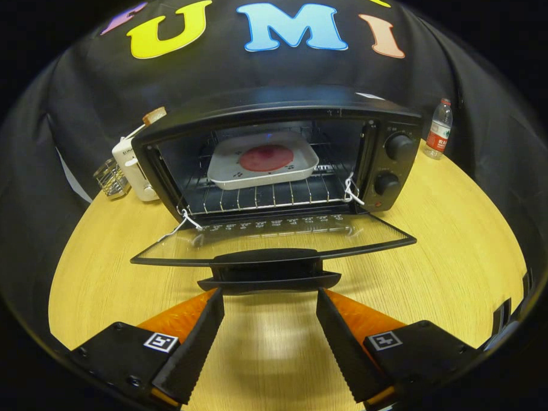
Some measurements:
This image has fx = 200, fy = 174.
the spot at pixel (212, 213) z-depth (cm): 26.3
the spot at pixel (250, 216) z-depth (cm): 26.6
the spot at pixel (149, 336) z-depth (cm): 5.9
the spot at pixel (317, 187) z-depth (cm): 27.2
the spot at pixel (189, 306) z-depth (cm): 10.9
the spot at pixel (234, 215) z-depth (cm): 26.6
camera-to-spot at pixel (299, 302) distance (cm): 19.6
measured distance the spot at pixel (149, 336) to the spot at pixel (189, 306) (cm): 5.0
